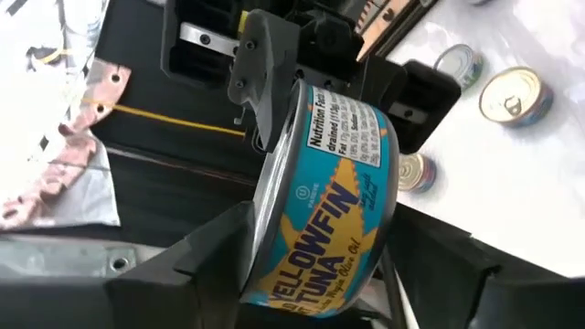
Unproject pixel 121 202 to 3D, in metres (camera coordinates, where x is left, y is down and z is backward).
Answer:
(0.754, 0.151, -1.277)

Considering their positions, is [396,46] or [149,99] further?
[149,99]

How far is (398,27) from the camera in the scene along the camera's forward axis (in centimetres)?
78.7

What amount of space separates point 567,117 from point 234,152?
1713 mm

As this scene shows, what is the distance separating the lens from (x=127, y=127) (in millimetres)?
1644

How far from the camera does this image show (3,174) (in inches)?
41.81

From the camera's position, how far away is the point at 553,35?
45.4 cm

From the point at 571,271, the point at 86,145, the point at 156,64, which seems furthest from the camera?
the point at 156,64

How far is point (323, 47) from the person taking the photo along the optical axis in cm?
18.6

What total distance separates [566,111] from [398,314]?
42.6 cm

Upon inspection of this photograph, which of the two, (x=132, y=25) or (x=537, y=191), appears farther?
(x=132, y=25)

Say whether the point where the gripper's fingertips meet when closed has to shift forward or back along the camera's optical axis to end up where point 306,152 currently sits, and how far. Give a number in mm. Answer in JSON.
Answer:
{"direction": "back", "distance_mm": 25}

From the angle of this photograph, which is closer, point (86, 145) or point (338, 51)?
point (338, 51)

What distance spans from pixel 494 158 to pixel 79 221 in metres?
1.271

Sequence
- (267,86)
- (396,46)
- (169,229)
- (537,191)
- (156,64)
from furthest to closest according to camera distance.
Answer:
1. (156,64)
2. (169,229)
3. (396,46)
4. (537,191)
5. (267,86)

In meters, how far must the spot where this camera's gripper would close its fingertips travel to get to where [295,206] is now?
0.029

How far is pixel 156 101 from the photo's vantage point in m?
1.652

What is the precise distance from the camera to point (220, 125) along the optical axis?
6.100 feet

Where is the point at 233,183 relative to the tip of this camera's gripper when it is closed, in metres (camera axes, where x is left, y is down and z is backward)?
(0.410, 0.083, -1.824)

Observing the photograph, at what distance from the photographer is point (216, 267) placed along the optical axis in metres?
0.066

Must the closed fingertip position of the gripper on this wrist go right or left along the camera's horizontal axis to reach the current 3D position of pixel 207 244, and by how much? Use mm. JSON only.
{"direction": "left", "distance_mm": 31}

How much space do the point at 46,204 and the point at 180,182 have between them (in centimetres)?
65.2

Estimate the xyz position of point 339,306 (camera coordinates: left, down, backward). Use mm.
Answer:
(-15, 47, -99)

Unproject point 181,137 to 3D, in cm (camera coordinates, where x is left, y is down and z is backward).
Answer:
(68.1, -18.0, -177.4)

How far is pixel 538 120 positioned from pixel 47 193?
1449 mm

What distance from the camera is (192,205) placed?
1.538m

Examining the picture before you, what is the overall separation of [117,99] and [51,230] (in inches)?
31.96
